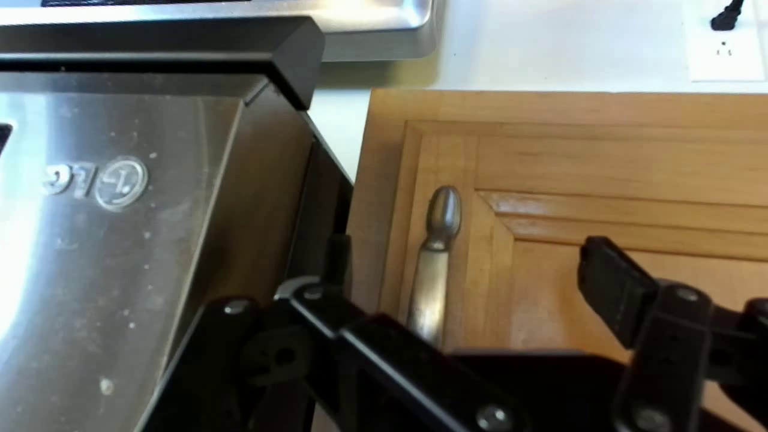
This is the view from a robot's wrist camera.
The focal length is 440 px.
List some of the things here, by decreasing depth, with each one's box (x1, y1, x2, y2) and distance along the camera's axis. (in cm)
1. black power plug: [710, 0, 743, 31], 54.3 cm
2. white electrical outlet: [683, 0, 765, 81], 53.7 cm
3. wooden cabinet door: [349, 91, 768, 361], 18.4 cm
4. stainless steel appliance: [0, 18, 351, 432], 14.0 cm

